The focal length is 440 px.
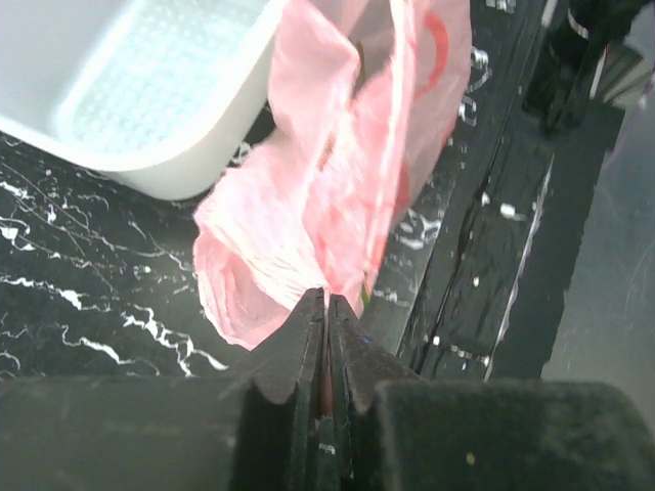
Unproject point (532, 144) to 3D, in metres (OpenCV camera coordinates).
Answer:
(0.243, -0.119, 0.518)

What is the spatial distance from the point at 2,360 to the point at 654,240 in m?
0.715

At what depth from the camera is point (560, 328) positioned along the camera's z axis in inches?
18.07

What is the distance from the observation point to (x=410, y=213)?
19.53 inches

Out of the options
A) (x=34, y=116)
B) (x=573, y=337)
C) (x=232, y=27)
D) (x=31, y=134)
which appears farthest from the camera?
(x=232, y=27)

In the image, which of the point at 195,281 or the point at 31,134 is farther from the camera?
the point at 195,281

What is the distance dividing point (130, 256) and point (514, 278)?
16.51 inches

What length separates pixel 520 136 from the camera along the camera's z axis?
1.710 ft

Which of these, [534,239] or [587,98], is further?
[587,98]

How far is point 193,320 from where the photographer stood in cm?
46.7

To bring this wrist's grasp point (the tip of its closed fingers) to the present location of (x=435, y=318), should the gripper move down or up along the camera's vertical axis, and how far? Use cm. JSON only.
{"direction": "down", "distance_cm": 5.9}

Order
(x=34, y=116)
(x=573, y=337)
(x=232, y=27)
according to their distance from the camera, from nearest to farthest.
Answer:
1. (x=573, y=337)
2. (x=34, y=116)
3. (x=232, y=27)

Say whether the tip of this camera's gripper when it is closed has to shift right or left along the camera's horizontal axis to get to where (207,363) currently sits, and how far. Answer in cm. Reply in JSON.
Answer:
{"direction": "left", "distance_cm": 12.3}

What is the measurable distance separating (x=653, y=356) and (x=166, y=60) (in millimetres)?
649

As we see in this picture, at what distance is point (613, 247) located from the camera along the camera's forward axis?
1.579 ft

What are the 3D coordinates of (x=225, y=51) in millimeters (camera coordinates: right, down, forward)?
(-126, -242, 552)

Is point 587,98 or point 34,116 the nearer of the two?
point 34,116

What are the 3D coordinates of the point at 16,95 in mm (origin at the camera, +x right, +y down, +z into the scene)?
(-328, -159, 467)

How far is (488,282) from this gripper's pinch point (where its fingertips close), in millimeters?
371

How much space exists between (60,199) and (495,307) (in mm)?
500

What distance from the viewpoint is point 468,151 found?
0.517 m

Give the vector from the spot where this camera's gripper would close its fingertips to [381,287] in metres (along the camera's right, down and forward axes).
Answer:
(0.059, 0.026, 0.326)

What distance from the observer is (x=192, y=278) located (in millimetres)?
480

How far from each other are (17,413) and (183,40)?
612 mm

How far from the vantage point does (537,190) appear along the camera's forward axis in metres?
0.502

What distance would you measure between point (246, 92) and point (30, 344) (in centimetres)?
34.6

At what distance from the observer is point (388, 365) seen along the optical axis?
0.086m
